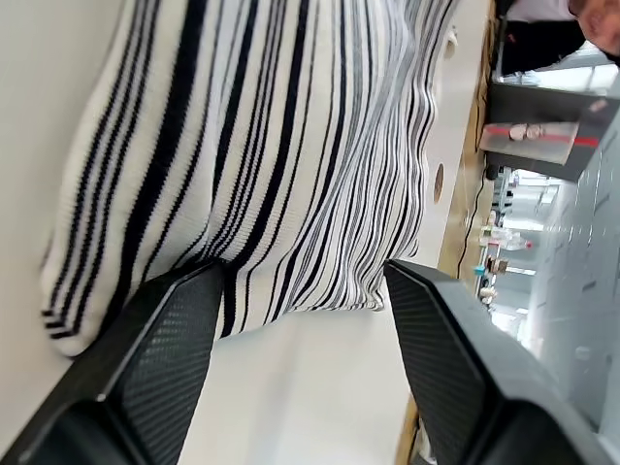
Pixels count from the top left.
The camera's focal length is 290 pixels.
How far from the camera would you say the striped cloth located at (292, 145) is?
A: 5 cm
B: 9 cm
B: 9 cm
Pixel (275, 145) is it farther from camera than pixel (48, 215)?
A: Yes
B: No
A: Yes
Where along the depth axis is pixel (260, 377), counting from the camera?
A: 8 cm
B: 12 cm
B: 12 cm
Would pixel (249, 152) be more than 20 cm from the camera in this shot?
A: Yes
B: No
B: No
